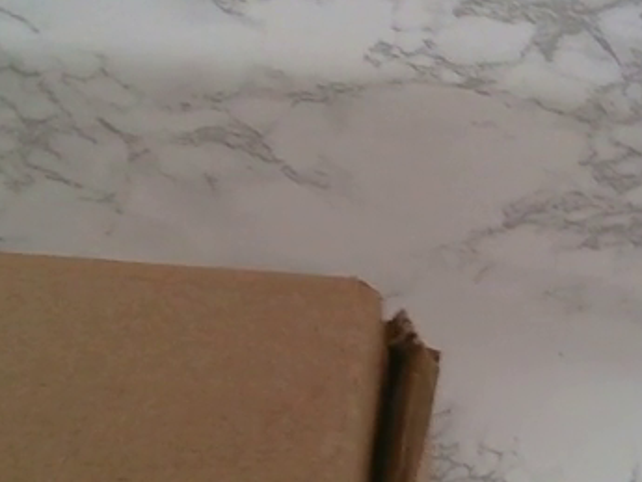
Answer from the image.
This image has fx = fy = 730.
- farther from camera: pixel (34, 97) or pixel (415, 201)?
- pixel (34, 97)
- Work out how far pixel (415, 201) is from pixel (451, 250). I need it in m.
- approx. 0.024 metres
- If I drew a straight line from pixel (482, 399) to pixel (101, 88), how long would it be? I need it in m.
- approx. 0.202 metres
